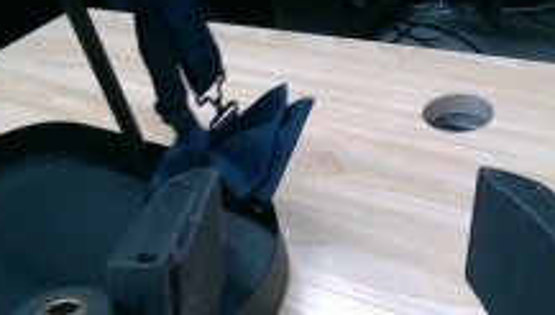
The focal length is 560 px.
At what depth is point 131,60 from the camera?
58.3 centimetres

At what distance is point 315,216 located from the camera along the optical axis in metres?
0.344

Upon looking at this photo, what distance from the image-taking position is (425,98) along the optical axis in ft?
1.381

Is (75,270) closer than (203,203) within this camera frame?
No

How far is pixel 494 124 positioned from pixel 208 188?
327 mm

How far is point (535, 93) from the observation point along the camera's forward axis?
15.69 inches

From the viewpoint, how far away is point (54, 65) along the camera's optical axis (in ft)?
2.018

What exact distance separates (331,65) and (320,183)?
15.8 cm

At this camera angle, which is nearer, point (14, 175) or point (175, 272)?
point (175, 272)

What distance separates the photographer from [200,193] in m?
0.095

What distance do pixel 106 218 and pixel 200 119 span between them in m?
0.124

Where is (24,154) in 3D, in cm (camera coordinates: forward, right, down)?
(45.8, -20.4, -0.1)

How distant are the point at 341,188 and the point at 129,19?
16.72 inches

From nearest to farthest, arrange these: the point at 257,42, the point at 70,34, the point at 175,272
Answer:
the point at 175,272 < the point at 257,42 < the point at 70,34

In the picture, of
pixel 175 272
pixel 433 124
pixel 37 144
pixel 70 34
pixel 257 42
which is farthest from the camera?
pixel 70 34

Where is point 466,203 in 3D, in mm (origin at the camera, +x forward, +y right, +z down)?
(325, 113, 28)

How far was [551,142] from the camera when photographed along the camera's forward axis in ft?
1.161

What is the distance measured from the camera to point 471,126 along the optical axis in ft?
1.338

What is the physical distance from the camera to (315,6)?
5.626ft

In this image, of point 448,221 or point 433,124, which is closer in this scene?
point 448,221

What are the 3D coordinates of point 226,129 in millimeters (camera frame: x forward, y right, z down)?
(264, -24, -13)

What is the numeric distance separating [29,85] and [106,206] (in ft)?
0.851
